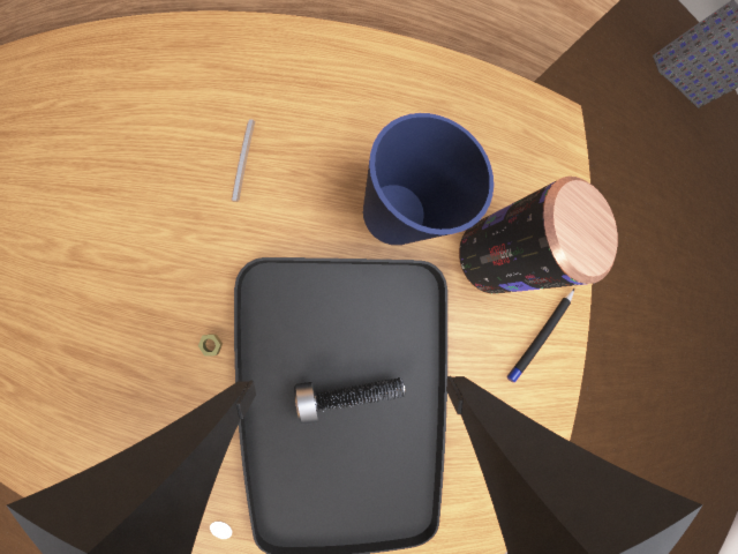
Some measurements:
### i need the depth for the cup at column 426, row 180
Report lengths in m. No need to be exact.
roughly 0.25 metres

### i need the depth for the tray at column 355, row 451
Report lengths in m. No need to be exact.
roughly 0.25 metres

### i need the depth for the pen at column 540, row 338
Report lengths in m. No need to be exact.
roughly 0.28 metres

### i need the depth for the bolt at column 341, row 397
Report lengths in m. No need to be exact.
roughly 0.23 metres

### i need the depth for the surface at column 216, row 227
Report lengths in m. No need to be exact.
roughly 0.25 metres

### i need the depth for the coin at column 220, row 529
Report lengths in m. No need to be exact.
roughly 0.22 metres

